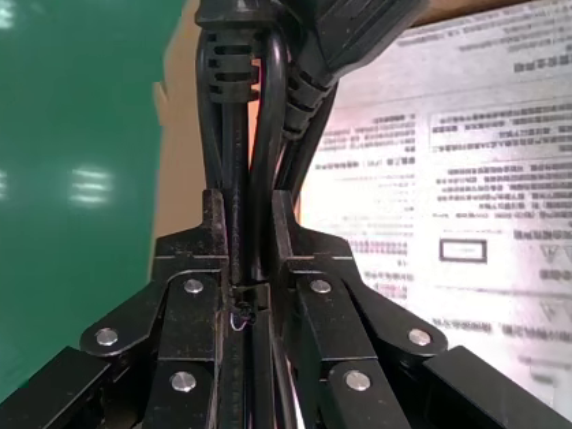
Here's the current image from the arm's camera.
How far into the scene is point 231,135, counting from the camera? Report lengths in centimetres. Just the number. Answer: 14.7
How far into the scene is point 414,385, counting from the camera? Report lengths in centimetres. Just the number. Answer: 10.7
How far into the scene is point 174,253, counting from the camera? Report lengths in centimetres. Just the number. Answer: 13.5
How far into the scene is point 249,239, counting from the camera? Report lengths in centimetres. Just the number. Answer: 15.2
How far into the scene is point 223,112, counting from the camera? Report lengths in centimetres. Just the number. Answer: 14.6
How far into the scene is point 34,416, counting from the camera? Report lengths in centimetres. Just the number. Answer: 8.6
